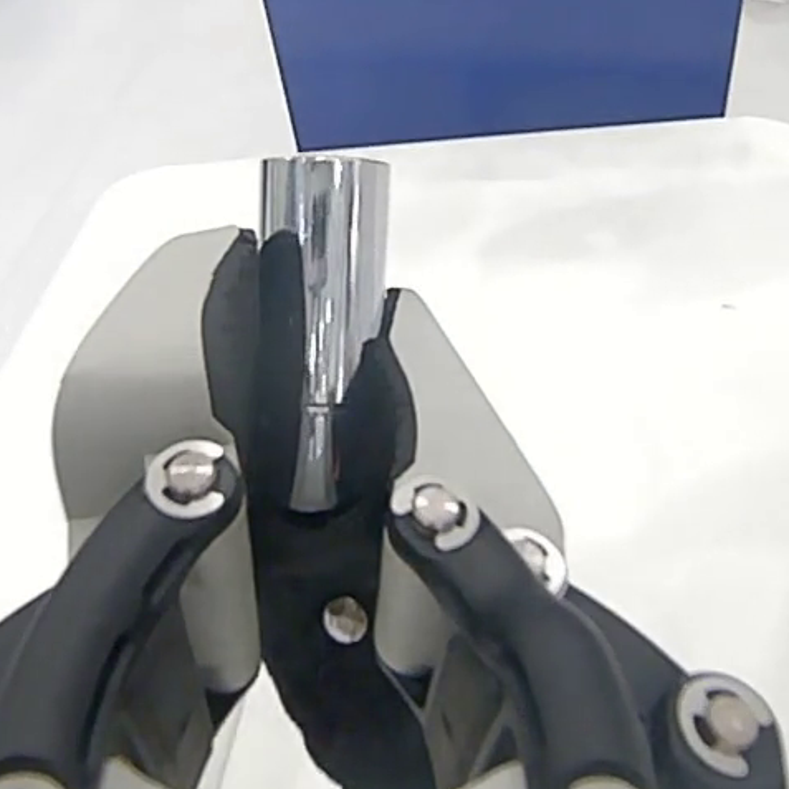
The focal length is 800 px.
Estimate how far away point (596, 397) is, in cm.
45.6
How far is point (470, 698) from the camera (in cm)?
8.0
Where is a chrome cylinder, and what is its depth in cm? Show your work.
Position in the image: (328, 204)
Edges: (314, 510), (326, 156)
Size in pixels = √((326 - 314)² + (510 - 156)²) = 354 px
Real size ≈ 5.3 cm
Depth = focal length × real size / size in pixels = 800 × 5.3 / 354 = 12.0 cm
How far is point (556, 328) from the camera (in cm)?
50.4
